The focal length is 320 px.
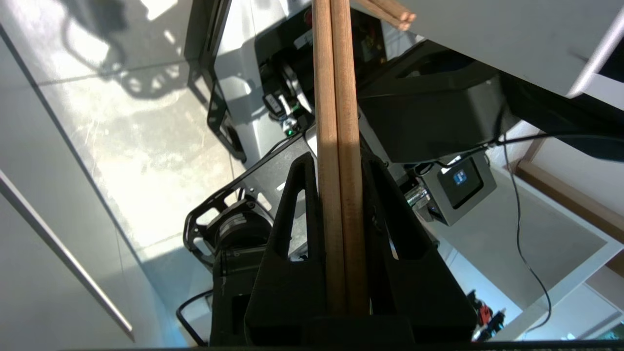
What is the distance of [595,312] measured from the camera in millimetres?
1698

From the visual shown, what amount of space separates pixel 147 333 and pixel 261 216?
0.56 metres

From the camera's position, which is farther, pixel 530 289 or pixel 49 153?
pixel 530 289

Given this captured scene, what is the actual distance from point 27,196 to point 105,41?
0.44m

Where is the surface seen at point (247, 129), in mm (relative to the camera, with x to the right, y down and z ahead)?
(-141, -110, 719)

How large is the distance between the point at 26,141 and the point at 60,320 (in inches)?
12.17

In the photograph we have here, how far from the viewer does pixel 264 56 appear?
0.64m

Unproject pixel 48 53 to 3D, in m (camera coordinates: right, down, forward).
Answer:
(-0.556, -0.267, 0.679)

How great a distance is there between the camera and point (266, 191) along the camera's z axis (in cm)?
47.2

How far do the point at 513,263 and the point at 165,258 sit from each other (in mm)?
1278

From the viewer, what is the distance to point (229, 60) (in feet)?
2.02

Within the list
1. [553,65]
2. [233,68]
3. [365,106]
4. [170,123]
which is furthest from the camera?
[170,123]

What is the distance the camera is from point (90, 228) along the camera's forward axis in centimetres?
66.1

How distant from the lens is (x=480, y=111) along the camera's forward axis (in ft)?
0.92

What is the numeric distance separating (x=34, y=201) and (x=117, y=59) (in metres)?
0.44

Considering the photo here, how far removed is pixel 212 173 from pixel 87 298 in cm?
59.7

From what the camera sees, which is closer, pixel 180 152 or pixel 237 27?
pixel 237 27

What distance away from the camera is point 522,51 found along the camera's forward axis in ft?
0.63

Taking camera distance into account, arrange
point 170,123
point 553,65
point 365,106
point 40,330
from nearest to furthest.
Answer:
point 553,65 < point 40,330 < point 365,106 < point 170,123

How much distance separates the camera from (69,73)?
28.23 inches

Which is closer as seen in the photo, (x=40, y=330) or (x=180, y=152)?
(x=40, y=330)

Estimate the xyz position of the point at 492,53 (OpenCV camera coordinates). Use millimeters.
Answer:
(122, -83, 211)

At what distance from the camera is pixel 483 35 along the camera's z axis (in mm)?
211
